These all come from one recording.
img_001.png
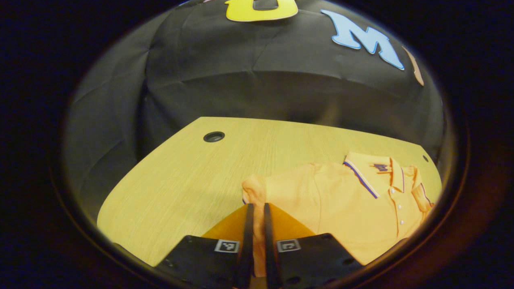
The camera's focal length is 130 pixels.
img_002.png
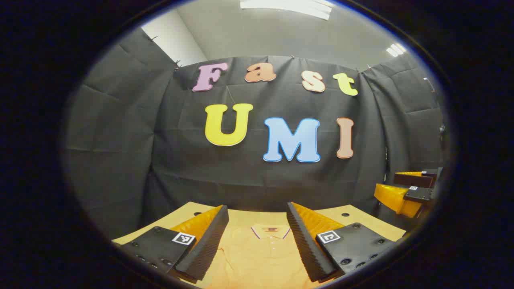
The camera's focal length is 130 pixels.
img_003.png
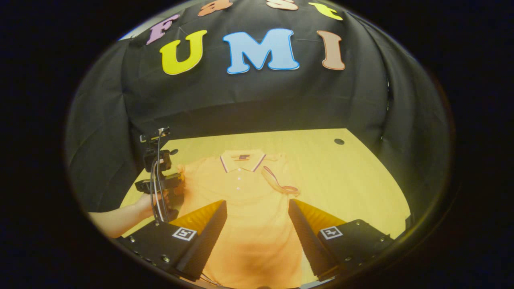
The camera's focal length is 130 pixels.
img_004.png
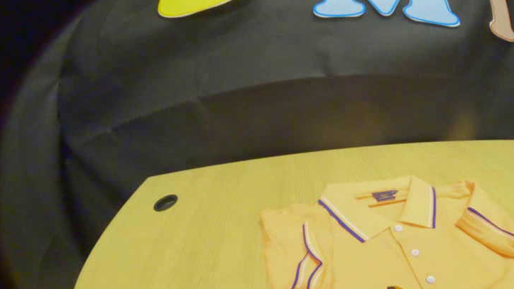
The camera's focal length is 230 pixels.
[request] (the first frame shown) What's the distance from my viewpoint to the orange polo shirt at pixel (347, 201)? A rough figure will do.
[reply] 6 inches.
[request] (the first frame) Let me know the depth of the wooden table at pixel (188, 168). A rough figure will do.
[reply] 9 inches.
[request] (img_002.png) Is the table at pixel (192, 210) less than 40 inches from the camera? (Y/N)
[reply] Y.
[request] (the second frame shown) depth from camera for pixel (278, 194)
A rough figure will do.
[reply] 32 inches.
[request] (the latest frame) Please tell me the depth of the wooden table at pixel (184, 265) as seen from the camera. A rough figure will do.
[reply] 10 inches.
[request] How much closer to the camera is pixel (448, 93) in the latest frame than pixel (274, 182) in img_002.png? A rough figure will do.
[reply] 16 inches.
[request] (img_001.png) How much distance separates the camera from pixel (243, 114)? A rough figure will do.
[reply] 19 inches.
